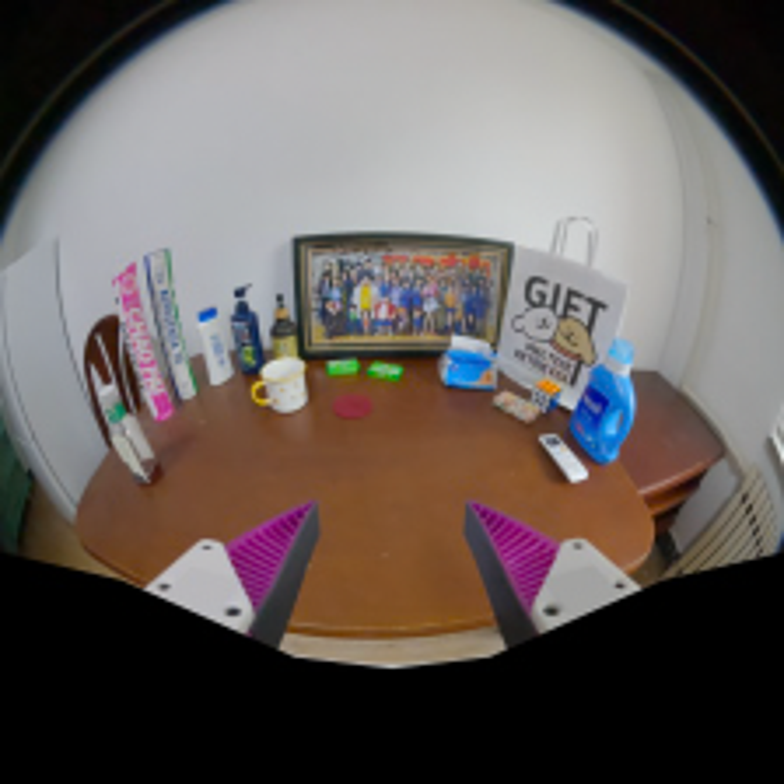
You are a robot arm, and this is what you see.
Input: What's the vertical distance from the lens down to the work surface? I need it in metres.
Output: approximately 0.397 metres
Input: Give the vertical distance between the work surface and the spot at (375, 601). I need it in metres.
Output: approximately 0.000 metres
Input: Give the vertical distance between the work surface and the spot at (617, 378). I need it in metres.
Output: approximately 0.174 metres
